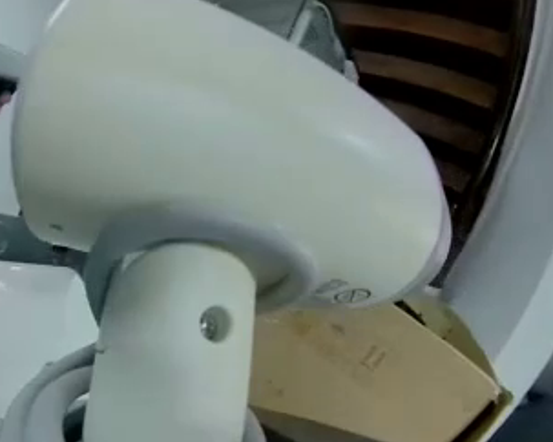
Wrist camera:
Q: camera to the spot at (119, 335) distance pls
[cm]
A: Around 6.0 centimetres
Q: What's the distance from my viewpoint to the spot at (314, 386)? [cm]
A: Around 39.3 centimetres
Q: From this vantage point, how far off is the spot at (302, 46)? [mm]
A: Around 944 millimetres
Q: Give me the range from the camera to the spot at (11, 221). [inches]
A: Around 21.0 inches
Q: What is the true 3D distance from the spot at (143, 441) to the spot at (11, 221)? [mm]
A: Around 845 millimetres
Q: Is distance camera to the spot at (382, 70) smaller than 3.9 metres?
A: Yes
